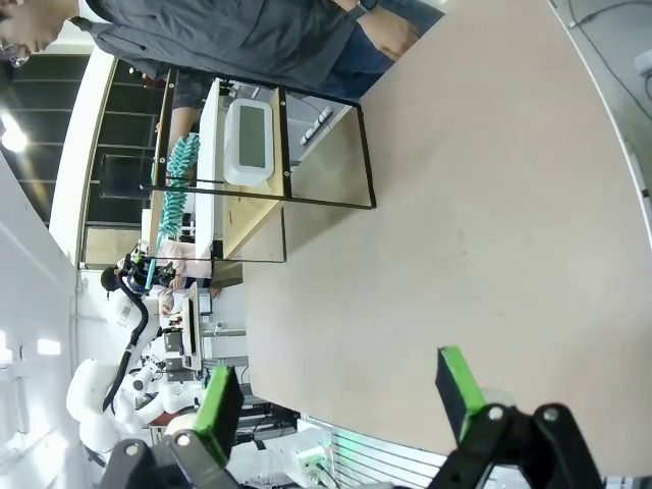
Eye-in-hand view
i need the depth for the spot at (585, 169)
(A) 455mm (B) 282mm
Answer: (B)
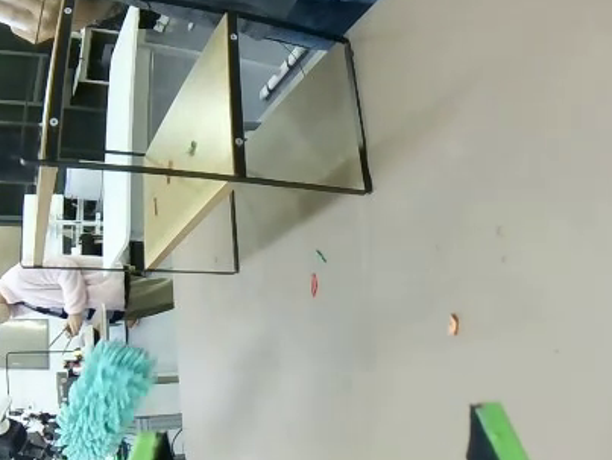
i need the depth for the shelf at pixel (216, 114)
(A) 568mm (B) 349mm
Answer: (A)
